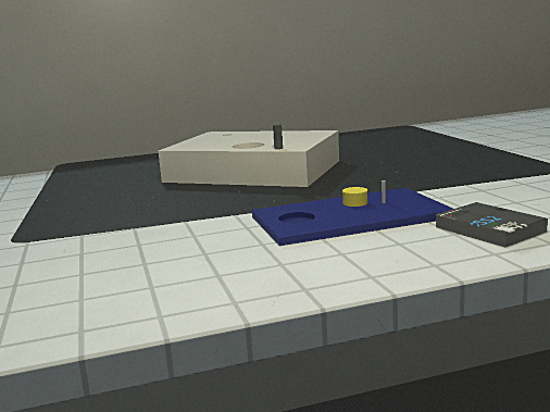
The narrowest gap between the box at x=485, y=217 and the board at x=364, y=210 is 0.6 cm.
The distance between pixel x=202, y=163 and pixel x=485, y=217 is 37.5 cm.
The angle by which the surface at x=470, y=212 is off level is 0°.
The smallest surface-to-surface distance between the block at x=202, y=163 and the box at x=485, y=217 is 20.7 cm.
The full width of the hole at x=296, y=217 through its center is 3.6 cm.
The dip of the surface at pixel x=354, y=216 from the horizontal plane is 0°.
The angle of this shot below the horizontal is 16°.
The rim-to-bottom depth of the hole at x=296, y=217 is 0.6 cm.
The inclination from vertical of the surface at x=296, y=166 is 0°.
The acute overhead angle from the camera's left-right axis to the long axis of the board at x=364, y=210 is 17°.
